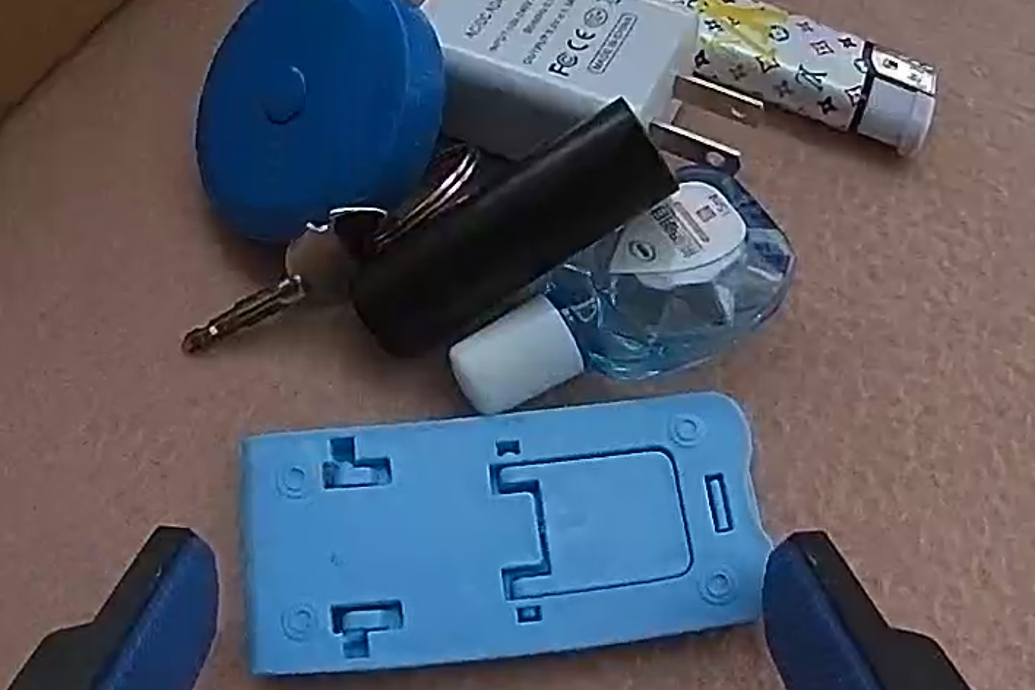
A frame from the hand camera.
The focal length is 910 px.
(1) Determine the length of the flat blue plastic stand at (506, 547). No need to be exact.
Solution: 8 cm.
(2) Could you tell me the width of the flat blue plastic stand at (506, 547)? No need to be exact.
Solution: 4 cm.
